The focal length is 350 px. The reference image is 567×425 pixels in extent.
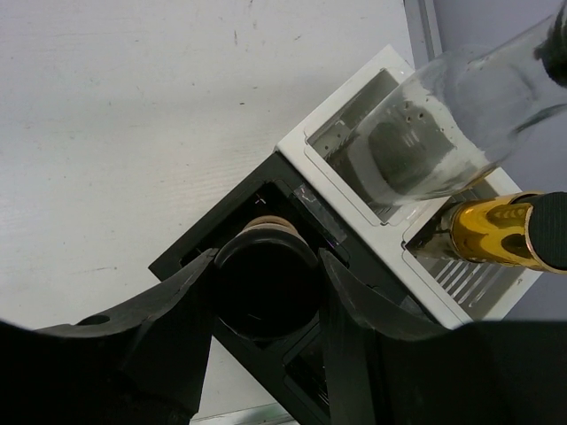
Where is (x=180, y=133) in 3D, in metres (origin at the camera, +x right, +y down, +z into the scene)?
(-0.102, -0.083, 0.340)

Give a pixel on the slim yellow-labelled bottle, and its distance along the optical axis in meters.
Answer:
[492, 232], 0.189 meters

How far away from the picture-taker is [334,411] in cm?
10.2

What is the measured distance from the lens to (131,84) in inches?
13.25

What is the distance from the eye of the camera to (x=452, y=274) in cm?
29.8

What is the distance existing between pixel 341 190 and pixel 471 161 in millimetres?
92

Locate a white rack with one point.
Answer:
(341, 133)

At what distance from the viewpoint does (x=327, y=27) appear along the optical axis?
0.363 metres

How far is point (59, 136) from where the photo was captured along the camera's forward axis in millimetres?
327

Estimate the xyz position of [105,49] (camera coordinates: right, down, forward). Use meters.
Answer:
(-0.174, -0.165, 0.335)

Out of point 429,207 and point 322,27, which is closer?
point 429,207

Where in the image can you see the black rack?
(190, 252)

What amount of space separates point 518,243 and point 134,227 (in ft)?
1.001

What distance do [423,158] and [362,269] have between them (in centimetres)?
9.5

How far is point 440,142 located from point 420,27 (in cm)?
31.9

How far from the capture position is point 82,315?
0.322 metres

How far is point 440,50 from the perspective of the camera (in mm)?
385

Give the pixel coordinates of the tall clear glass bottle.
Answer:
[452, 124]

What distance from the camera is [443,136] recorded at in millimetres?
134

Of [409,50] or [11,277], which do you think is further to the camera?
[409,50]

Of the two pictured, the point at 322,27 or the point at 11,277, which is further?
the point at 322,27
